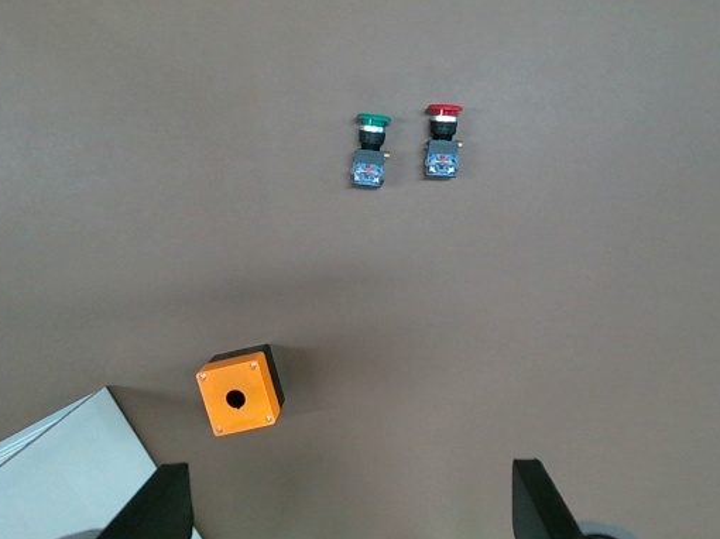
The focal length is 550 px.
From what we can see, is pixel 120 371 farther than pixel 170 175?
Yes

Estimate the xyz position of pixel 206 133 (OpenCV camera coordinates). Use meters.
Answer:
(-0.174, -0.155, 0.631)

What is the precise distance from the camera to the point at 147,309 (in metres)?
0.672

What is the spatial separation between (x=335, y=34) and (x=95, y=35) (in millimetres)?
267

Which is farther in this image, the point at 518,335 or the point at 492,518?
the point at 492,518

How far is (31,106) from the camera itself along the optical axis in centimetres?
63.7

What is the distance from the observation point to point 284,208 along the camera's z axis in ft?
2.105

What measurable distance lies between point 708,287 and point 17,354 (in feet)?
2.770

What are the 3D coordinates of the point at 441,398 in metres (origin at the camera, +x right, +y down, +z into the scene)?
(0.101, 0.160, 0.672)

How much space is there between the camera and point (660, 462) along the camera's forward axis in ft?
2.203

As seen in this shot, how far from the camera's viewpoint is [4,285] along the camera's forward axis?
0.676 metres

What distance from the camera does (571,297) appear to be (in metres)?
0.641

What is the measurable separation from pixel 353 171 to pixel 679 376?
470mm

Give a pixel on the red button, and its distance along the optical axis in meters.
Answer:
(442, 144), 0.592 meters

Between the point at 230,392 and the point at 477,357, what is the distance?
0.293m

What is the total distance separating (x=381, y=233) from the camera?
0.641m

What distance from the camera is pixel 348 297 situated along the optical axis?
0.656m
